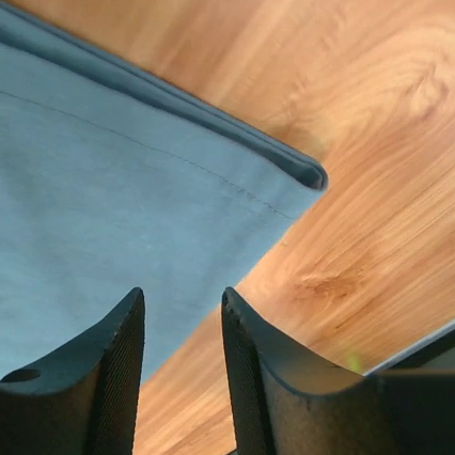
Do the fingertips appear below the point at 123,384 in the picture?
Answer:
No.
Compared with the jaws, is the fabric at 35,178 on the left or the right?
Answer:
Pretty sure it's left.
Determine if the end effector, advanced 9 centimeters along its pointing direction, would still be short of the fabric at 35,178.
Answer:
No
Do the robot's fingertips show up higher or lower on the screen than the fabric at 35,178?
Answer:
In the photo, the robot's fingertips appear lower than the fabric at 35,178.
